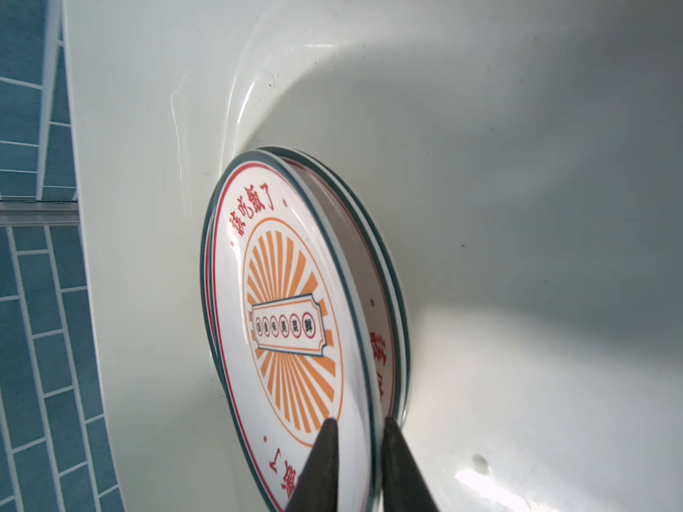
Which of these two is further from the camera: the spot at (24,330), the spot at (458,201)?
The spot at (24,330).
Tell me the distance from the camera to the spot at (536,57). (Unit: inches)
3.2 in.
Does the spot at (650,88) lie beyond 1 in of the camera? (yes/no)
Yes.
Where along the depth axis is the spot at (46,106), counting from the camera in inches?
10.5 in.
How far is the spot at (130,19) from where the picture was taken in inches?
5.3 in.
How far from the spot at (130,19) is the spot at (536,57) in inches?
6.3 in.
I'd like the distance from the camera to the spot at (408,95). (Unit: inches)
4.2 in.
